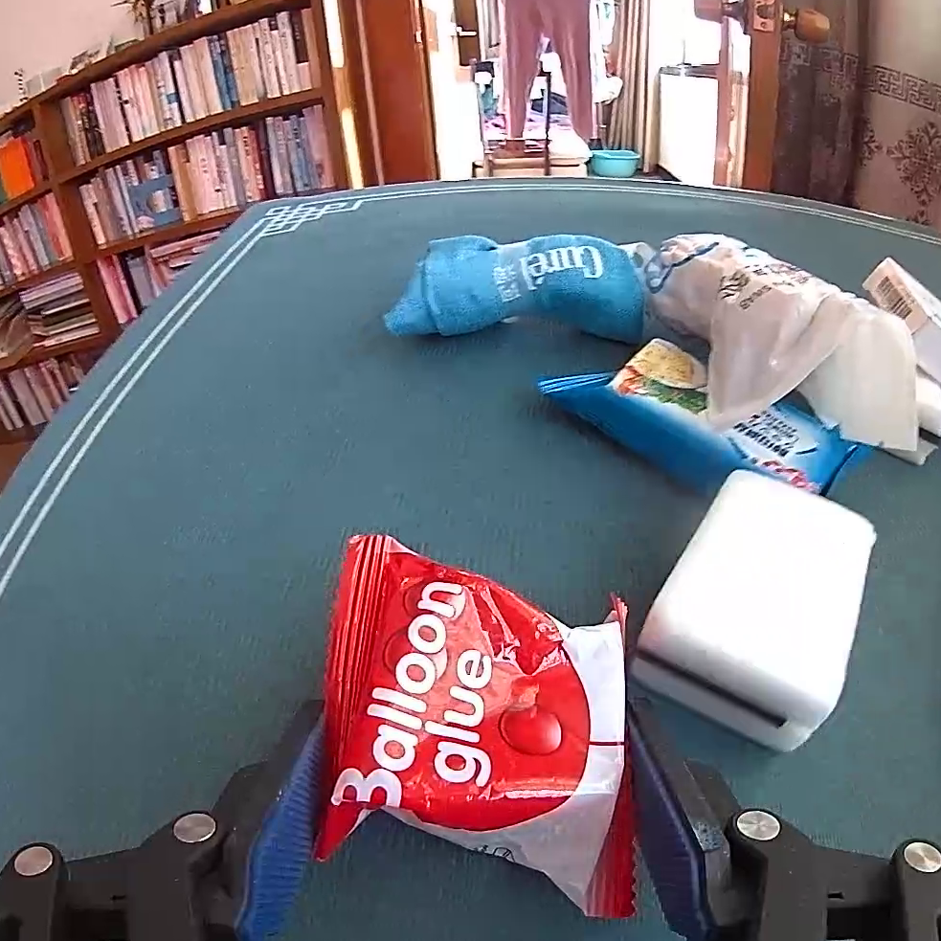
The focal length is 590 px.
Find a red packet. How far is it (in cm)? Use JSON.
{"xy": [474, 715], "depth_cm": 10.1}
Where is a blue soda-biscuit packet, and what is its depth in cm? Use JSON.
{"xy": [649, 404], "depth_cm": 17.5}
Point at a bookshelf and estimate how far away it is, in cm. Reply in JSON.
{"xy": [11, 275], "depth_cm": 121.1}
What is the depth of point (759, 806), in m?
0.118
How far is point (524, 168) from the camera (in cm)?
271.5
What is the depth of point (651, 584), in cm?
15.9
